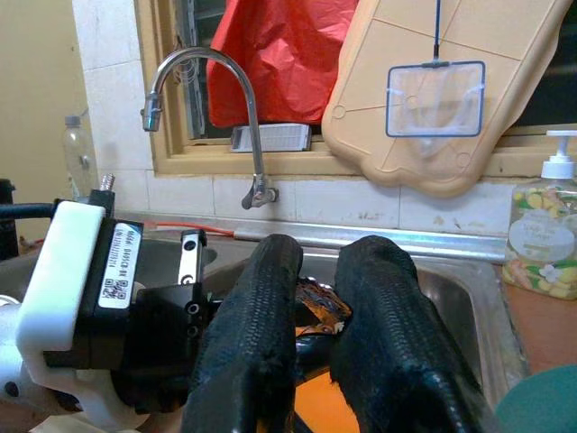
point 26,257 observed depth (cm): 64
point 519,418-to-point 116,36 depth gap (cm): 57
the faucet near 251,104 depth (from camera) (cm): 61
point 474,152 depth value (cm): 52
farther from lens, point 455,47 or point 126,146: point 126,146
